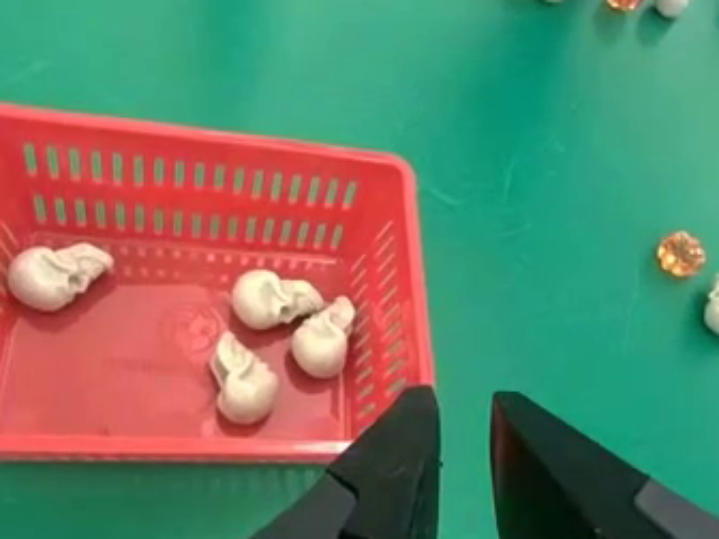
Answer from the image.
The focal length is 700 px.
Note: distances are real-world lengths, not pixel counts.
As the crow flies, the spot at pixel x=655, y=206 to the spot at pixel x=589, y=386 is 125 mm.
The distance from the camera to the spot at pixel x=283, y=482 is 247 mm.
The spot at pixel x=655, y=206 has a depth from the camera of 369 mm.
